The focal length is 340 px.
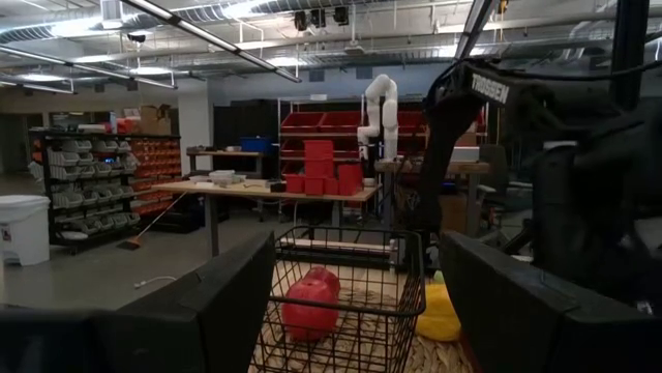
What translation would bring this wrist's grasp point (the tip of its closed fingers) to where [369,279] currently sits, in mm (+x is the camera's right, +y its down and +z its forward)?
(67, 170, 597)

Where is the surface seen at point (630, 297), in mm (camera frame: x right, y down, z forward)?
(245, 89, 273)

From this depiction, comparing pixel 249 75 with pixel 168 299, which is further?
pixel 249 75

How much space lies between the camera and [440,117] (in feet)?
1.86

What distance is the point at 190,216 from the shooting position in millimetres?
4200

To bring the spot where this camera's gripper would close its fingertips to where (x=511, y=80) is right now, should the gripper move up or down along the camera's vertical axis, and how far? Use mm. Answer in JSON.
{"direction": "up", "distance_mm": 150}

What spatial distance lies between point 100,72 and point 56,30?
901 millimetres

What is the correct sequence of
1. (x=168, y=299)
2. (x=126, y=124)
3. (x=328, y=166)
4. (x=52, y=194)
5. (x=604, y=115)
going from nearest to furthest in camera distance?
(x=168, y=299) → (x=604, y=115) → (x=328, y=166) → (x=52, y=194) → (x=126, y=124)

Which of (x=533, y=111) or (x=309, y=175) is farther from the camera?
(x=309, y=175)

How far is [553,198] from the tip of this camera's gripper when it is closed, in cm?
28.3

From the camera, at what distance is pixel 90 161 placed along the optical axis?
3.60m

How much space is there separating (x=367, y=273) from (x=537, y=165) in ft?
1.53

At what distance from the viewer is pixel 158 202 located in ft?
14.33

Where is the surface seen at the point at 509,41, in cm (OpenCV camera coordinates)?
(223.6, -187.0, 420.5)

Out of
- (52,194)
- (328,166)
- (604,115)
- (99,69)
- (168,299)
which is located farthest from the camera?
(99,69)

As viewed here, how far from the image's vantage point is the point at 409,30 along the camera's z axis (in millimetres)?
4190

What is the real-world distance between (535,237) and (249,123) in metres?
4.67

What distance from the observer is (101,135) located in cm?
365.5

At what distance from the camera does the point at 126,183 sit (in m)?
4.04

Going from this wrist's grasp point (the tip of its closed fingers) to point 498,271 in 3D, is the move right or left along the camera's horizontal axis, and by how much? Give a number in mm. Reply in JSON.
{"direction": "right", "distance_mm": 28}

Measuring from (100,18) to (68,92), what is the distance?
1.83 metres

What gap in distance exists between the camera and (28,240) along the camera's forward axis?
3185 millimetres

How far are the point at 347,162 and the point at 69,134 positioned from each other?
9.993 ft

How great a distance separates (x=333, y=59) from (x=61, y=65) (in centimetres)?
442.2

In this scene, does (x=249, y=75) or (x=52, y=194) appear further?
(x=249, y=75)

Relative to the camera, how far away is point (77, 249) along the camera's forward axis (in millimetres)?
3538

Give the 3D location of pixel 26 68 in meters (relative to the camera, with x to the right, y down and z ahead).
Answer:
(-4.999, -1.966, 5.407)
